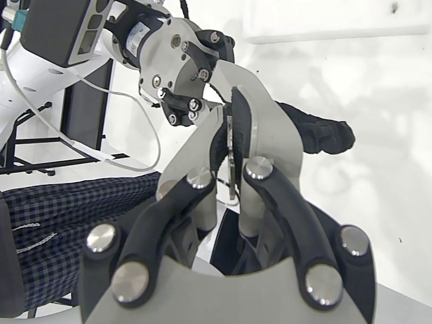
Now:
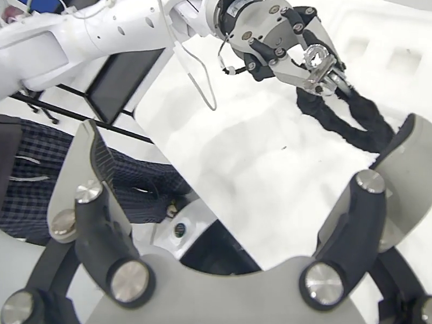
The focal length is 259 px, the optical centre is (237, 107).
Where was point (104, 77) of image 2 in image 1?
[70, 112]
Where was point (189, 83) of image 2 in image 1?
hidden
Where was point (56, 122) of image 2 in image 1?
[53, 174]
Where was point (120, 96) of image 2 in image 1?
[94, 125]
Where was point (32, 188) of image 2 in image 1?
[45, 249]
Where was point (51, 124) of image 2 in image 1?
[50, 177]
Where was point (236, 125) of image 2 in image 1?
hidden
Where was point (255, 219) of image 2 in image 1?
hidden
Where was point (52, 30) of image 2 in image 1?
out of view
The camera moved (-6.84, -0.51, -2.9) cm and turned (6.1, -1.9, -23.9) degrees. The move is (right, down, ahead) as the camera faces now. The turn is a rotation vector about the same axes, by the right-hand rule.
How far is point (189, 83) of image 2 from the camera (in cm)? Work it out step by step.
Same point in image 1: hidden, so can't triangulate
Depth by eye: about 76.2 cm
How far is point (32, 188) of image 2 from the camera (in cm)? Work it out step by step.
Same point in image 1: (45, 249)
Lens distortion: too large to triangulate
Depth by eye: about 72.3 cm
